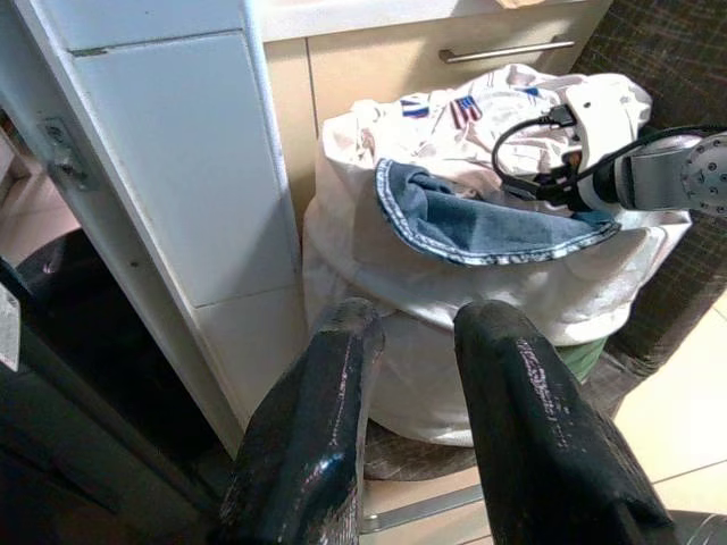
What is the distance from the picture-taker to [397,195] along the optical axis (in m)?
0.34

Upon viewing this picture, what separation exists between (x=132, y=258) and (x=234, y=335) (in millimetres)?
155

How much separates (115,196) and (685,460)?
1.02 m

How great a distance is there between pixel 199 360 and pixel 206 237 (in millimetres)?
190

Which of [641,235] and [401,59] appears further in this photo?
[401,59]

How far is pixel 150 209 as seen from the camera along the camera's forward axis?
0.40m

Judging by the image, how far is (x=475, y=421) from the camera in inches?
3.23

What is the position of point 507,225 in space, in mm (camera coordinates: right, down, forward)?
(106, -36, 342)

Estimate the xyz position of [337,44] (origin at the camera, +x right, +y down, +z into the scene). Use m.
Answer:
(-0.033, -0.280, 0.559)

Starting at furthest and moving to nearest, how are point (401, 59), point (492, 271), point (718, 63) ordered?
point (401, 59), point (718, 63), point (492, 271)

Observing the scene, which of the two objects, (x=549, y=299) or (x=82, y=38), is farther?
(x=549, y=299)

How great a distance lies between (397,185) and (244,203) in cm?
15.4

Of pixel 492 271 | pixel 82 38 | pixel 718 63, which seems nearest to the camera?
pixel 82 38

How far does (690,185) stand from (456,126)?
0.921 feet

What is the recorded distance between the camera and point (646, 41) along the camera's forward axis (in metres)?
0.54

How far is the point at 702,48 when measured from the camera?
1.570 feet

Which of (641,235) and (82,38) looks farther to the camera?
(641,235)

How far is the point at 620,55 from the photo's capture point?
0.57 meters

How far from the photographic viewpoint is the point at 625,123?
1.336 ft

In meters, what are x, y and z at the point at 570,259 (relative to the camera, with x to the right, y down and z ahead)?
(0.166, -0.011, 0.368)

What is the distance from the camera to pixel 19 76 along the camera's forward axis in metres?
0.30

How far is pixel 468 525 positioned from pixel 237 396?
48.5 cm

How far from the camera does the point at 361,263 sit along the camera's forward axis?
395 millimetres
